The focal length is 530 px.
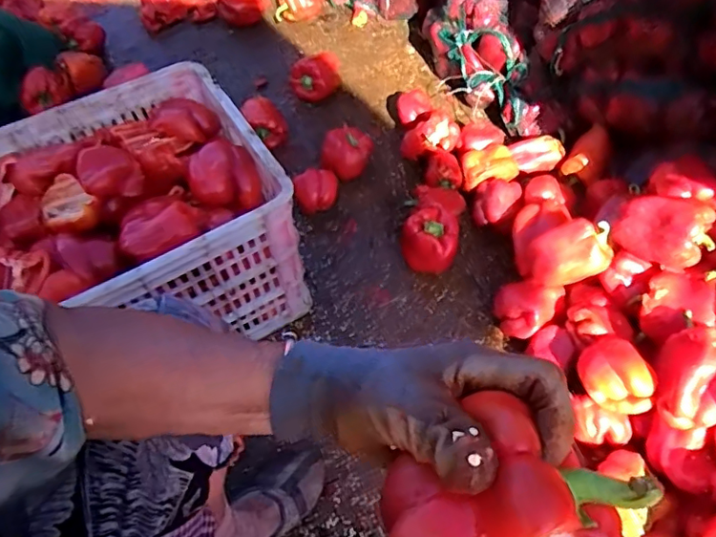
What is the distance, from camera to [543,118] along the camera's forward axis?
105.3 cm

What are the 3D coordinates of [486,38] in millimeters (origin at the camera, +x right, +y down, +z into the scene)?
(261, -468, 1085)

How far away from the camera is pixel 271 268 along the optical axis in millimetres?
770

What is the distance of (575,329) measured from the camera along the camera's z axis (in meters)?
0.779

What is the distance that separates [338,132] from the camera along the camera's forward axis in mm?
1058

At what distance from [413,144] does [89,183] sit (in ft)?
1.981

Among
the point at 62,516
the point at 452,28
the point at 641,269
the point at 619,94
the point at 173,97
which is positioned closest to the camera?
the point at 62,516

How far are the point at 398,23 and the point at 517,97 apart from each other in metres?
0.492

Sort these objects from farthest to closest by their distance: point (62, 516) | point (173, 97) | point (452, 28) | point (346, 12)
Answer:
point (346, 12), point (452, 28), point (173, 97), point (62, 516)

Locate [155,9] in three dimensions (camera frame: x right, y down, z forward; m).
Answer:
(-0.543, -0.693, 1.425)

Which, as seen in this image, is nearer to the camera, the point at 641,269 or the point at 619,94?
the point at 641,269

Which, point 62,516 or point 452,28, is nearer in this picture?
point 62,516

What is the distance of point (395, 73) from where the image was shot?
4.174 ft

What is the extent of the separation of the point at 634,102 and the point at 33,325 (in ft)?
3.172

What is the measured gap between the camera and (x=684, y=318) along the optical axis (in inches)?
27.98

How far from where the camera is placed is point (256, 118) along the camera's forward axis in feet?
3.551

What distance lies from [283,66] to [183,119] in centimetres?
49.7

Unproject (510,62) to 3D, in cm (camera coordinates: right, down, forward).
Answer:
(30.3, -40.9, 106.0)

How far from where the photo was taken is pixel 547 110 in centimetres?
103.9

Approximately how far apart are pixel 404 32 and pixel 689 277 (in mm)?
961

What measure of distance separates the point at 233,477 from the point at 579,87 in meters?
0.905

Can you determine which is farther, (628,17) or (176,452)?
(628,17)

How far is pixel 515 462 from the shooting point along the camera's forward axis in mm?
227
